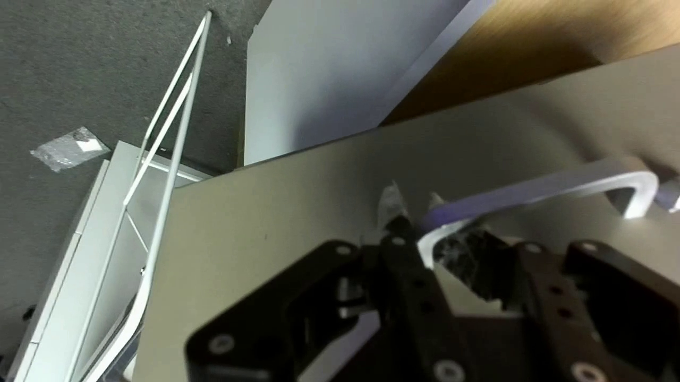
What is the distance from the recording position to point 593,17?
1.091ft

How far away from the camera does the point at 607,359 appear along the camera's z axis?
0.234 feet

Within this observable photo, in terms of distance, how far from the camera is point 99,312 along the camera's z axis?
0.963m

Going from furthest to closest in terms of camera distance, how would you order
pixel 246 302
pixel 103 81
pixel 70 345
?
pixel 103 81 → pixel 70 345 → pixel 246 302

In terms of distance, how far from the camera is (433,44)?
33.7 centimetres

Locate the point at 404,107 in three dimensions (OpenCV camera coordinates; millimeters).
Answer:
(60, -81, 380)

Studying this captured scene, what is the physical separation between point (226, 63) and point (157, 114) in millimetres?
305

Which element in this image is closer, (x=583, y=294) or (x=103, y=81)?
(x=583, y=294)

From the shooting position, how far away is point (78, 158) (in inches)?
56.24

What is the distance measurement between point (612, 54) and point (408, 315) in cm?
39.8

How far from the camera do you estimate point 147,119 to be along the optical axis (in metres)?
1.350

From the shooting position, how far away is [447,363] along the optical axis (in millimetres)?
70

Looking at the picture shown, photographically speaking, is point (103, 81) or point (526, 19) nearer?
point (526, 19)

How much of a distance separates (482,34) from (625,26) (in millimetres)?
132

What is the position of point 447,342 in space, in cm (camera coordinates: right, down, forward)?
(2.0, 2.9, 7.5)

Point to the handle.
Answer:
(531, 194)

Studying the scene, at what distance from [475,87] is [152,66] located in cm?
114.8

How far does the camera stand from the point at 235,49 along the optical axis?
120.5 cm
